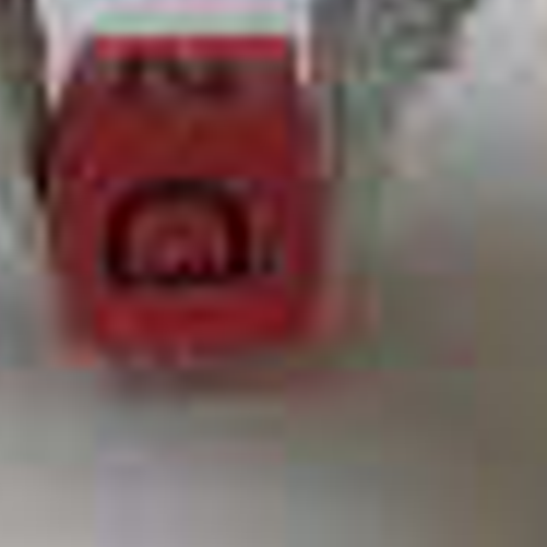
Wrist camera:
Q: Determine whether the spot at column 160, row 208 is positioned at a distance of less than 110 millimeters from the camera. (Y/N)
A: N.
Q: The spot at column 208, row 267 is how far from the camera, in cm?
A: Approx. 18.9 centimeters.
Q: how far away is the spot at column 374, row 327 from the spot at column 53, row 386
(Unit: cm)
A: Approx. 4.9 centimeters.
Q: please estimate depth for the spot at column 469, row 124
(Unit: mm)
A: Approx. 215 millimeters.
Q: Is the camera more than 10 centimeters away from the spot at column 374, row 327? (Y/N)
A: Y.
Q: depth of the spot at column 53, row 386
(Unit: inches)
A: Approx. 7.4 inches.
